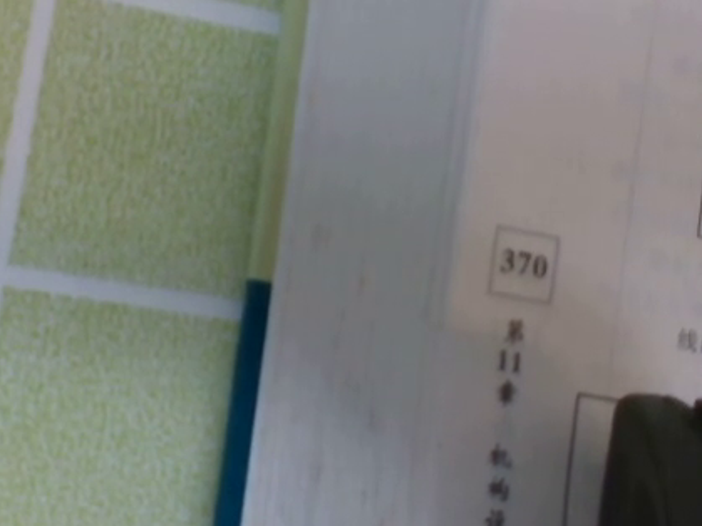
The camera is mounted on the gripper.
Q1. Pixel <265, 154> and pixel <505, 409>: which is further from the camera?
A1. pixel <265, 154>

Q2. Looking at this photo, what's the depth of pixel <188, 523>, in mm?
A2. about 139 millimeters

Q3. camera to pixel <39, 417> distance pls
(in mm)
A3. about 136 millimeters

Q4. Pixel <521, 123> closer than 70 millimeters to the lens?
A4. no

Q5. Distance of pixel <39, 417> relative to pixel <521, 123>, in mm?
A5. about 75 millimeters

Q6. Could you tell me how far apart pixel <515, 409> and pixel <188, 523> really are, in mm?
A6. about 48 millimeters

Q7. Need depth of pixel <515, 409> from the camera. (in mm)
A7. about 126 millimeters

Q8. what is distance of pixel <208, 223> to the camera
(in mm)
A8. about 145 millimeters

